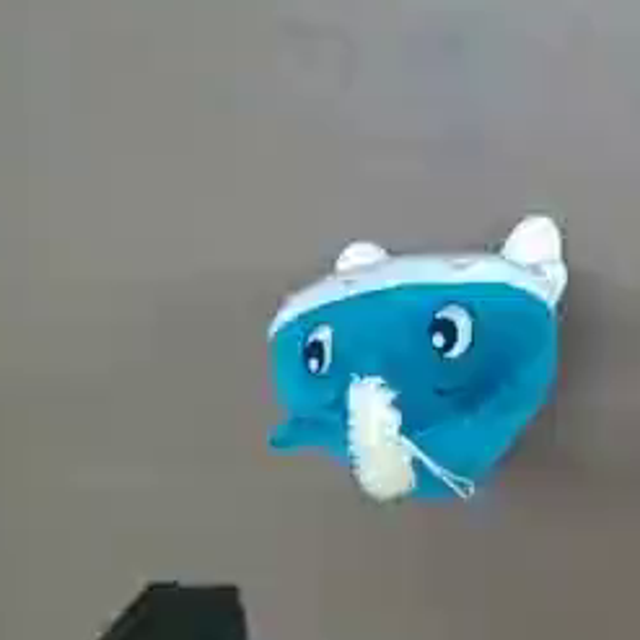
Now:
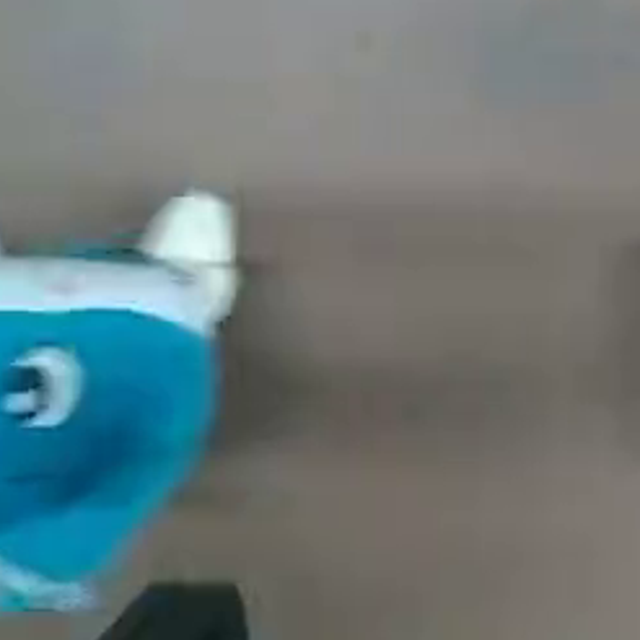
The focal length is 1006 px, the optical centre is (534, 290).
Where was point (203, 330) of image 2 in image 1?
[549, 304]
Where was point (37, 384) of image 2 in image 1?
[449, 329]
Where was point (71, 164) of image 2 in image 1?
[443, 198]
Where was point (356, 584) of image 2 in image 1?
out of view
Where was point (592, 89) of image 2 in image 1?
out of view
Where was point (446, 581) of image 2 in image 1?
out of view
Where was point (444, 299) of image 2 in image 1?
out of view
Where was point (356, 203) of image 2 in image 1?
out of view
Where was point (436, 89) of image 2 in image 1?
out of view
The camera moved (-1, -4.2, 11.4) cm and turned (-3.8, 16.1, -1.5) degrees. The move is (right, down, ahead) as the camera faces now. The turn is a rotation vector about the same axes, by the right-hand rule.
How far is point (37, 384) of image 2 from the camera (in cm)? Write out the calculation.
Same point in image 1: (449, 329)
Lens distortion: small
Corrected for the turn = (449, 329) rotated by (3.8, -16.1, 1.5) degrees = (149, 256)
Parallax in y = 256 - 384 = -128 px
Pixels from centre = 256 - 290 = -34 px
Depth = (focal length · move down - pixels from centre · move ahead) / parallax = (1006 · (-4.2) - (-34) · 11.4) / (-128) = (-4225.2 - (-387.6)) / (-128) = -3837.6 / (-128) = 30.0 cm
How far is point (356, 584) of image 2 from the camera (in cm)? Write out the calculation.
Same point in image 1: out of view, so can't triangulate
Depth by eye ≈ 52.7 cm
